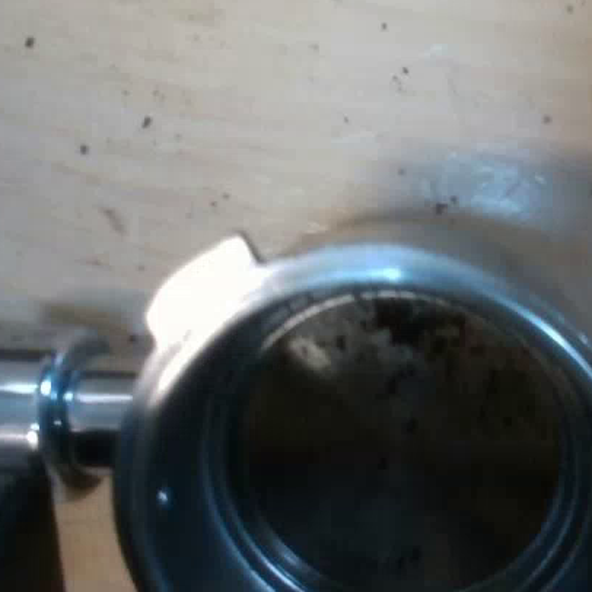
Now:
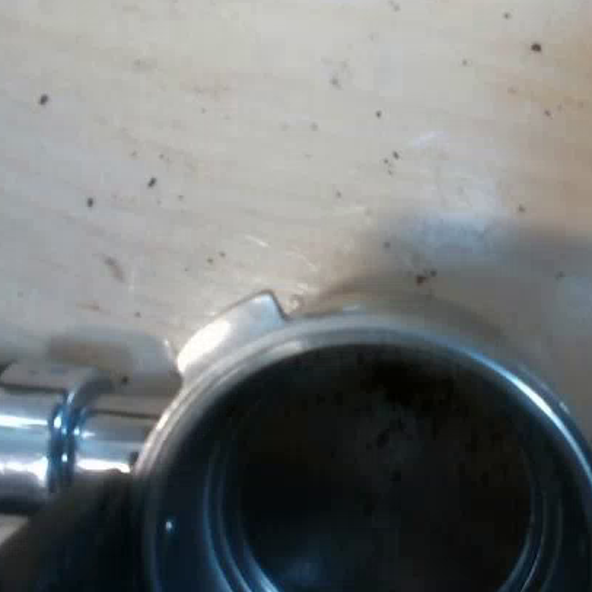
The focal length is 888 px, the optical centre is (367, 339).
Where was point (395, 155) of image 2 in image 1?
[405, 71]
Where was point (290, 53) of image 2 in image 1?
out of view
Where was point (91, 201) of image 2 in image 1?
[85, 149]
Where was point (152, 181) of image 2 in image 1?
[147, 121]
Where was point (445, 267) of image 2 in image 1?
[466, 192]
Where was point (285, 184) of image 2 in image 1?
[287, 113]
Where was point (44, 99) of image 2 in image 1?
[30, 42]
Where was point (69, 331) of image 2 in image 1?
[71, 290]
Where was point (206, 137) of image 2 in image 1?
[200, 69]
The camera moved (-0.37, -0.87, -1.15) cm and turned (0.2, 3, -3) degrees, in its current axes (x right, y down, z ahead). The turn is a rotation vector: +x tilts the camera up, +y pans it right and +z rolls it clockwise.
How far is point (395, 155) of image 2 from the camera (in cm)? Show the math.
In image 1: (405, 71)
Lens distortion: small
Without the rotation = (405, 71) rotated by (-0.2, -3, 3) degrees = (372, 76)
Shift in y = 76 - 155 = -79 px
Pixels from centre = 76 - 339 = -263 px
Depth = (focal length * move down - pixels from centre * move ahead) / shift = (888 * (-0.87) - (-263) * (-1.15)) / (-79) = (-772.56 - 302.45) / (-79) = -1075.01 / (-79) = 13.6 cm
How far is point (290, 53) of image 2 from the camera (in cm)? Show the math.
In image 1: out of view, so can't triangulate
Depth by eye: about 13.8 cm
